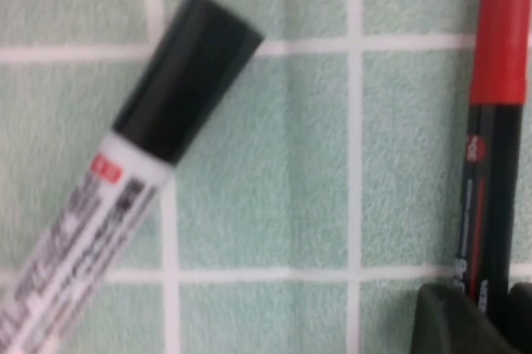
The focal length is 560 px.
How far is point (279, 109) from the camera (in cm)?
11.5
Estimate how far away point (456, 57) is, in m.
0.113
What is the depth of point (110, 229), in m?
0.109
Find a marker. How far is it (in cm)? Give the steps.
Location: (208, 44)
Edges: (69, 197), (130, 236)
Size in pixels = √((130 - 69)² + (236 - 197)²) = 72 px
Real size ≈ 1.4 cm
Distance from the camera = focal length × real size / size in pixels = 560 × 1.4 / 72 = 10.9 cm
